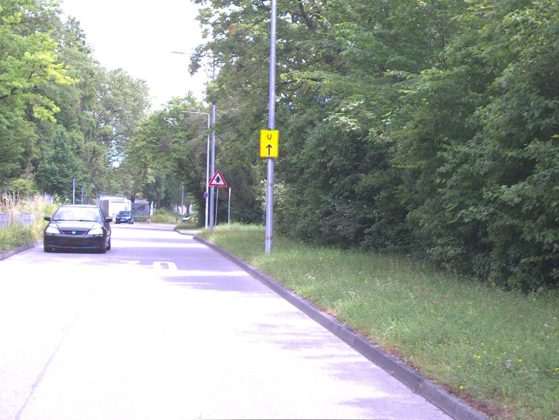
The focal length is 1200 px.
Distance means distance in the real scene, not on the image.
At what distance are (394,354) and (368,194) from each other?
15.9 metres

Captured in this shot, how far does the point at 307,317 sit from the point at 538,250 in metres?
3.28

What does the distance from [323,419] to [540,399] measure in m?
1.54

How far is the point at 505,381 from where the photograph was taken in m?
8.29

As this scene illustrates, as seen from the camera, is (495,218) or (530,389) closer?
(530,389)

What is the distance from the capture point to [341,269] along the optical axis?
20.6 m

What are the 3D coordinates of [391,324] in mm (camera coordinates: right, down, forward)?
(1139, 1164, 12209)

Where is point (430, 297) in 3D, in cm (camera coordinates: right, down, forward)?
(179, 103, 1423)

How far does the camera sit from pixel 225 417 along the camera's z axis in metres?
8.42

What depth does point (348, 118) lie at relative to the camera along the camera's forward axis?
2526 cm

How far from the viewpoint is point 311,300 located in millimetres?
16798

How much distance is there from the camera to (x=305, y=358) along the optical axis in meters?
11.5

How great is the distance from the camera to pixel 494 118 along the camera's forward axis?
577 inches

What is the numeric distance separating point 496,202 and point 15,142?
54.7m

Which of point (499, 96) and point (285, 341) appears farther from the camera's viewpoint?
point (499, 96)

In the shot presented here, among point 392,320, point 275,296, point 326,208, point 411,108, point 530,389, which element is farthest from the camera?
point 326,208

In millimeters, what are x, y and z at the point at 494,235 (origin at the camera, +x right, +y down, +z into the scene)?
(3360, 395, 18700)

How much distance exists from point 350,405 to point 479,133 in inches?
380

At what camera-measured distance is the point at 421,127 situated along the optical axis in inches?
749

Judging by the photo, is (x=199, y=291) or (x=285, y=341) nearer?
(x=285, y=341)

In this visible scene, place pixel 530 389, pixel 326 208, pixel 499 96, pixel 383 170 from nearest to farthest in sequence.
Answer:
pixel 530 389, pixel 499 96, pixel 383 170, pixel 326 208

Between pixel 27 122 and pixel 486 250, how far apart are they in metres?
51.4

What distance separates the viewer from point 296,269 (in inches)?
849
